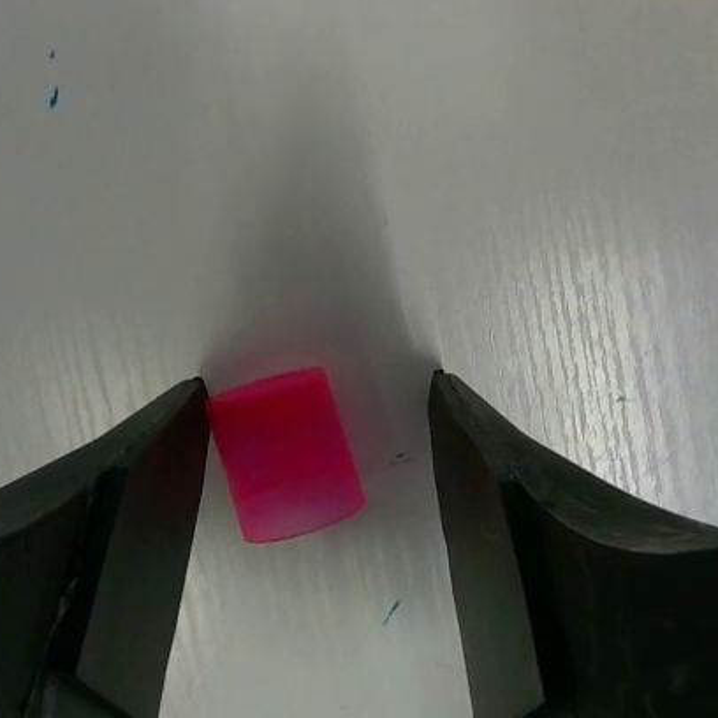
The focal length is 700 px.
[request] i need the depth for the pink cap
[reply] 142 mm
